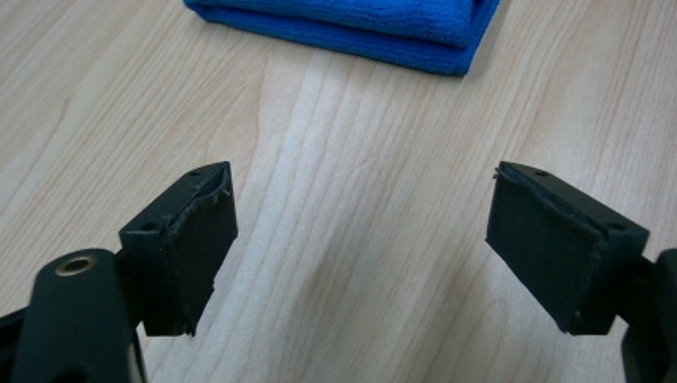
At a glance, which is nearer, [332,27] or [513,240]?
[513,240]

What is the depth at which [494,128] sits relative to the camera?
137 mm

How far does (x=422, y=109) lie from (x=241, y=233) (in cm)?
9.0

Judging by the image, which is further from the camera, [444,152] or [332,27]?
[332,27]

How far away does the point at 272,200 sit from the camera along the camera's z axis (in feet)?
0.46

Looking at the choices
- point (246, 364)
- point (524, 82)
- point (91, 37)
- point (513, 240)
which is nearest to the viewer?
point (513, 240)

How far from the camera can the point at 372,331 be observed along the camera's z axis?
0.381 feet

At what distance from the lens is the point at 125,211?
0.15 metres

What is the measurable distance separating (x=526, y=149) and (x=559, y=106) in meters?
0.02

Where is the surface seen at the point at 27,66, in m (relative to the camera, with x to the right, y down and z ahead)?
(-0.181, -0.073, 0.201)

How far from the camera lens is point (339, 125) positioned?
14.9 cm

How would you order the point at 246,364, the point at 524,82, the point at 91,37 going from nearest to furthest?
the point at 246,364
the point at 524,82
the point at 91,37

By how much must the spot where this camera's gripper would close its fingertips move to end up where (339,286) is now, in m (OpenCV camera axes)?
(-0.010, 0.027, 0.011)

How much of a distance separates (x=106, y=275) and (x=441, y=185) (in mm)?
108

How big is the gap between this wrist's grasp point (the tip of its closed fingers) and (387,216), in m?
0.02

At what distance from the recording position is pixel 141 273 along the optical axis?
6.8 cm

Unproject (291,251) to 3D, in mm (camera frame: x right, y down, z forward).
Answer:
(-17, 23, 131)

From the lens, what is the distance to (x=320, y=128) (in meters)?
0.15

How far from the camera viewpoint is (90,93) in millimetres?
183

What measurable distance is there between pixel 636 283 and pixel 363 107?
111mm

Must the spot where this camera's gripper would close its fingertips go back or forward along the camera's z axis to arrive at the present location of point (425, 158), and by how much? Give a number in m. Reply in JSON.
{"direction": "forward", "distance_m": 0.024}

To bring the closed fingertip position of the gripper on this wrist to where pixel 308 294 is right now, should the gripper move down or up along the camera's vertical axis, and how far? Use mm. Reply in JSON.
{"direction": "down", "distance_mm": 31}

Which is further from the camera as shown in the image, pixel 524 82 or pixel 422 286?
pixel 524 82

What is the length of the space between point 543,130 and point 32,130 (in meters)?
0.24

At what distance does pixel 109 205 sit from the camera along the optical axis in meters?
0.15

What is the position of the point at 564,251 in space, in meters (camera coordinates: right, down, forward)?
(0.049, 0.013, 0.073)
